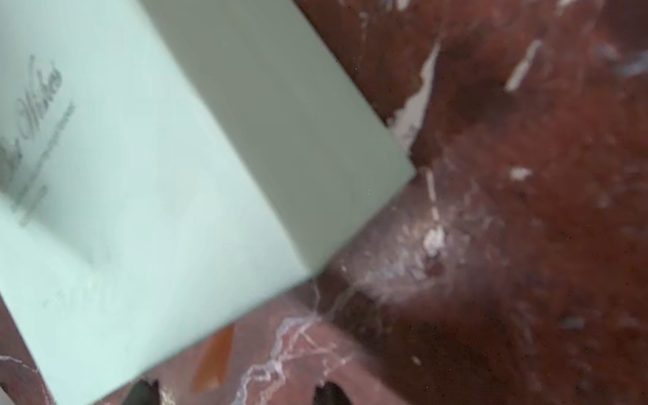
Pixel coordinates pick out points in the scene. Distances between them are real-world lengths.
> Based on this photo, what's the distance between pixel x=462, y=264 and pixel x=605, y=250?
about 0.021 m
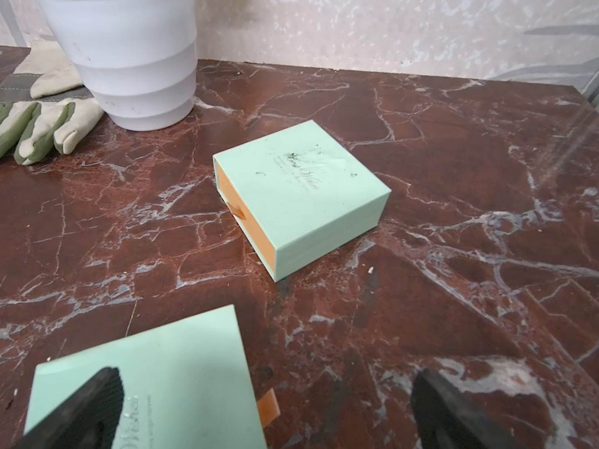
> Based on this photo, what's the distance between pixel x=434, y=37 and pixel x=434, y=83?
about 0.058 m
